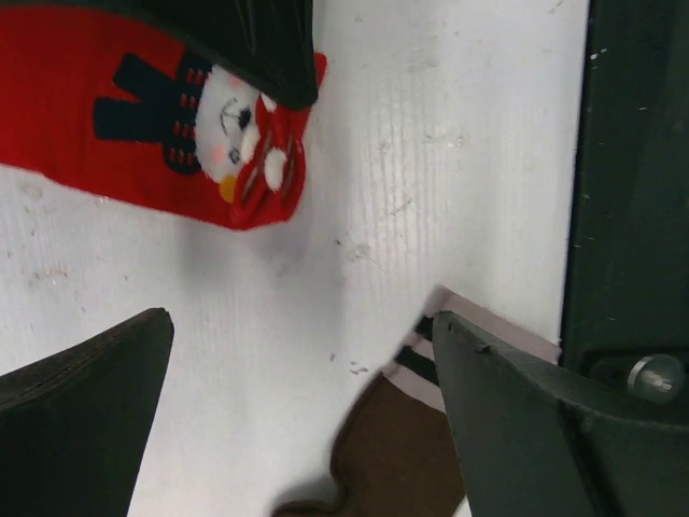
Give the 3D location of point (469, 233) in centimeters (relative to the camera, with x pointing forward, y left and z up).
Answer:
(23.6, -6.2, 1.2)

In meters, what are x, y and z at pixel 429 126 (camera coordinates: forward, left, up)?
(0.222, -0.039, 0.062)

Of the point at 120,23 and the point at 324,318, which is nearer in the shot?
the point at 120,23

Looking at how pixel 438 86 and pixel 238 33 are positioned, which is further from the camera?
pixel 438 86

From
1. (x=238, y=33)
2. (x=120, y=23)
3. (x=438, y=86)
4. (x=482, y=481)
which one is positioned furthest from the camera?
(x=438, y=86)

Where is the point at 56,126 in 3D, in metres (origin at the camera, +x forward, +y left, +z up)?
(0.193, 0.124, 0.057)

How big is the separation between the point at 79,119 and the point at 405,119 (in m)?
0.14

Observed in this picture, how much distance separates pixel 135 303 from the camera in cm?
21.9

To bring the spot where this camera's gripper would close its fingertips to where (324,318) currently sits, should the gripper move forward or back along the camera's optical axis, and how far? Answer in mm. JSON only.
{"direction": "forward", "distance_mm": 86}

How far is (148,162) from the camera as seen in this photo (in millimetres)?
199

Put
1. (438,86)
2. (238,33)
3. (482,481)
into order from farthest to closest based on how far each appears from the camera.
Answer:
(438,86)
(238,33)
(482,481)

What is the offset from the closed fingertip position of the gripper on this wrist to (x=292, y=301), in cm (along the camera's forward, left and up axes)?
(8.2, 1.2, -0.2)

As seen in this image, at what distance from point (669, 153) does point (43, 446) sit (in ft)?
0.92

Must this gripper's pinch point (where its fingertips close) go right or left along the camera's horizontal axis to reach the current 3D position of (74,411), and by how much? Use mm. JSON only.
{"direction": "left", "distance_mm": 39}

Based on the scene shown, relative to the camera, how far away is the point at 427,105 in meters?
0.22

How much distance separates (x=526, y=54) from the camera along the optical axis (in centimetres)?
22.2

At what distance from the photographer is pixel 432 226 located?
232 millimetres

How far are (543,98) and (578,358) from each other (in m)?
0.14

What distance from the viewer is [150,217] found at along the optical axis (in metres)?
0.21

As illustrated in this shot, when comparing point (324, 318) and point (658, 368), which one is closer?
point (324, 318)

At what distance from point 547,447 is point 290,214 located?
0.16 metres

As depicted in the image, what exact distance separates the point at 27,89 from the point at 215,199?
90 mm

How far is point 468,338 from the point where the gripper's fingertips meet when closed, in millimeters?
56

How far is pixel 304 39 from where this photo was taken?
0.573 feet

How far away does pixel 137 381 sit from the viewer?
0.12 meters

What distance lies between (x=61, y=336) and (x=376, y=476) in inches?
6.92

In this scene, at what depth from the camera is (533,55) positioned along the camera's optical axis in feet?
0.73
